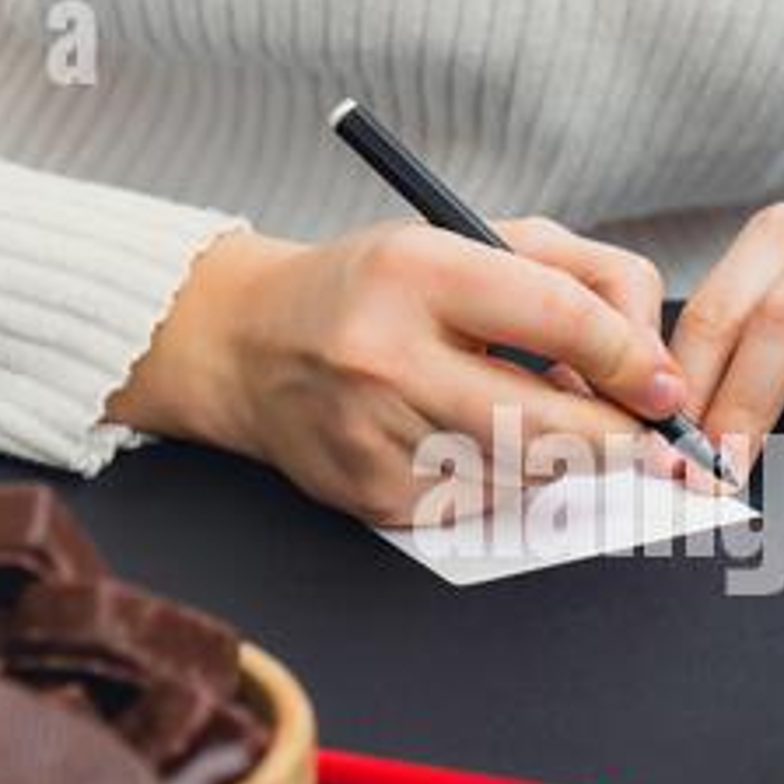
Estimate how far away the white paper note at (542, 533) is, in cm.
77.4
